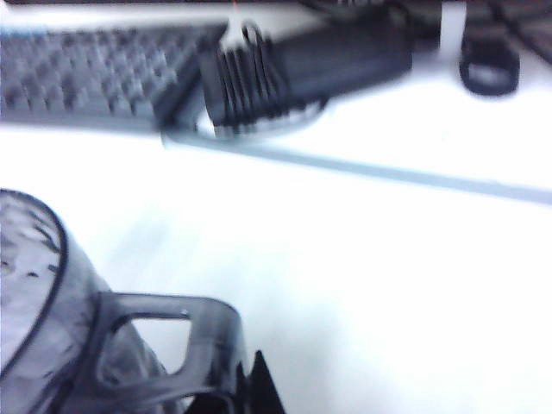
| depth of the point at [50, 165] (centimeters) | 30.8 |
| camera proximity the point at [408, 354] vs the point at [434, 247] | point at [408, 354] |
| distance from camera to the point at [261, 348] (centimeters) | 19.0 |
